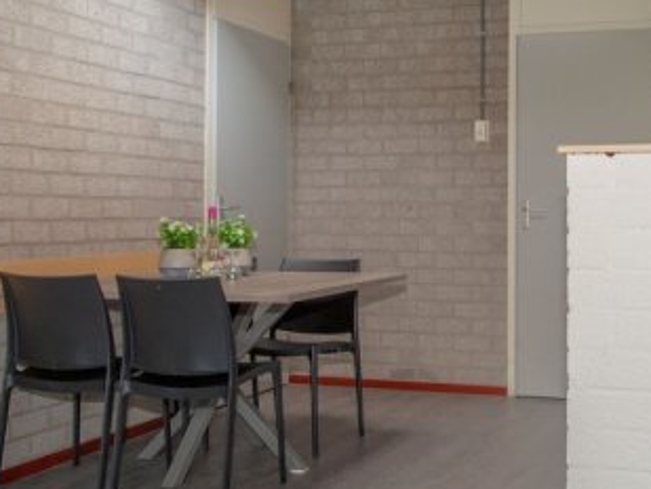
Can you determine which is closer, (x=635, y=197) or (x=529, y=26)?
(x=635, y=197)

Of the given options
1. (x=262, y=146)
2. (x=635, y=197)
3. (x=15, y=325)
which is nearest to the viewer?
(x=635, y=197)

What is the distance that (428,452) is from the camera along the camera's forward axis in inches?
183

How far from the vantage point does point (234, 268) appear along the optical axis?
4.38 m

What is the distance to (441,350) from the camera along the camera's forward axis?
6224mm

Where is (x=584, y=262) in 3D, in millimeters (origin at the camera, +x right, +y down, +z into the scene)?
(673, 48, 2495)

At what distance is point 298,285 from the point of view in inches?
157

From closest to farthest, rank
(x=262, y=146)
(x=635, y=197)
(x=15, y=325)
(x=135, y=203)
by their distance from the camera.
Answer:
1. (x=635, y=197)
2. (x=15, y=325)
3. (x=135, y=203)
4. (x=262, y=146)

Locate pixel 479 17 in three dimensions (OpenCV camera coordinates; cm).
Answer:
(97, -143, 608)

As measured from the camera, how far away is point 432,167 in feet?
20.5

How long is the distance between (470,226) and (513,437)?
1.63 meters

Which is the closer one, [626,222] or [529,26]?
[626,222]

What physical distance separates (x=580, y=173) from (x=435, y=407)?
3402mm

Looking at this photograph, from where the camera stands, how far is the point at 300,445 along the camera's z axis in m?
4.78

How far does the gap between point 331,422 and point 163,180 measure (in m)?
1.56

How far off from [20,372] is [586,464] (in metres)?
2.42

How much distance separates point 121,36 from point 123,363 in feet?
5.94

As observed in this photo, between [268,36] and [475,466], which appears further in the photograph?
[268,36]

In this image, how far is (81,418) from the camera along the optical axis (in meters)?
4.70

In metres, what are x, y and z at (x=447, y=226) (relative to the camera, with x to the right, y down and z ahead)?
(0.78, -0.11, 6.20)

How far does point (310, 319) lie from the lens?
16.9ft

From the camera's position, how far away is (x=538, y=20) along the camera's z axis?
19.1 feet

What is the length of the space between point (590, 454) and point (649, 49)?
3.66 metres
